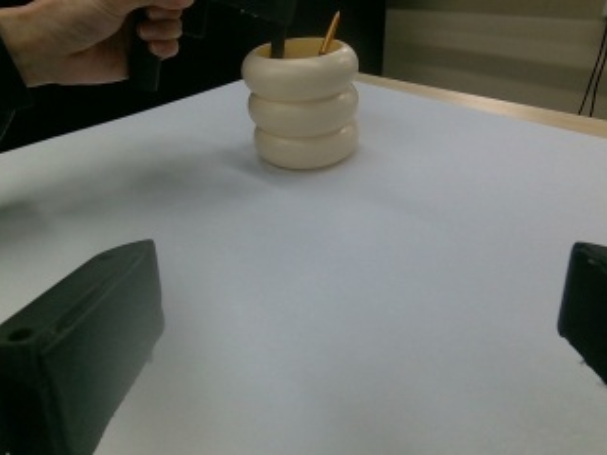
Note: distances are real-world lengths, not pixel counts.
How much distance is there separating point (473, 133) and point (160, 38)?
0.305 m

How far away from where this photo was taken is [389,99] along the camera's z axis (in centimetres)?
51.9

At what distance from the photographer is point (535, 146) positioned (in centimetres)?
37.9

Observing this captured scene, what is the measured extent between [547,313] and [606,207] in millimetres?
130

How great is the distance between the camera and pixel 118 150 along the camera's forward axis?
0.464 metres

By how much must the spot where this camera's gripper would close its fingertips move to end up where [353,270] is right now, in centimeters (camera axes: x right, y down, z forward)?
(1.9, 2.1, 15.3)

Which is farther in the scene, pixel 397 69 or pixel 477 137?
pixel 397 69

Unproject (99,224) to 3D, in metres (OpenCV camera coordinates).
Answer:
(-0.165, -0.002, 0.341)

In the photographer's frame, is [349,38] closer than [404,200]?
No

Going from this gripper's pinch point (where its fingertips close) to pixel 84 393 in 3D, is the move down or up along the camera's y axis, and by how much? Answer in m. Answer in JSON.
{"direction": "down", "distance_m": 0.019}

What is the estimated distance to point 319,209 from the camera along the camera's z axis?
12.87 inches

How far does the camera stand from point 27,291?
0.281 metres

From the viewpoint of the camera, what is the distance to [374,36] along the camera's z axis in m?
1.382

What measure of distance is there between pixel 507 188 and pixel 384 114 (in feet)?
0.642

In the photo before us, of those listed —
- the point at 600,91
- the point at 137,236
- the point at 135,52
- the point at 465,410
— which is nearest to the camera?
the point at 465,410

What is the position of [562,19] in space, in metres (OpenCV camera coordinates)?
(0.806, -0.647, 1.235)

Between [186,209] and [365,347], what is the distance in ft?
0.655

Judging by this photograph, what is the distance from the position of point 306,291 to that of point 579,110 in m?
1.455

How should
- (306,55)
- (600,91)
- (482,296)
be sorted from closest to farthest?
(482,296) → (306,55) → (600,91)

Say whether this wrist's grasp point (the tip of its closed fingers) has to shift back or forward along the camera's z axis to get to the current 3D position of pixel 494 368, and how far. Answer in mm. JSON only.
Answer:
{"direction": "forward", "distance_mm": 84}

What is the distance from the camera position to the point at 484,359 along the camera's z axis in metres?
0.201

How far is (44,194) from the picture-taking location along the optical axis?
395 mm

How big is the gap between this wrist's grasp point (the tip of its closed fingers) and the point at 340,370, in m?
0.114

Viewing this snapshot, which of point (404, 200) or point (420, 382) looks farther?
point (404, 200)

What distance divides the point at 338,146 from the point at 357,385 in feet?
0.757

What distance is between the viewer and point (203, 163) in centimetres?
41.6

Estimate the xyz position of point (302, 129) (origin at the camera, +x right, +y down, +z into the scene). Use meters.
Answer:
(0.000, -0.084, 0.353)
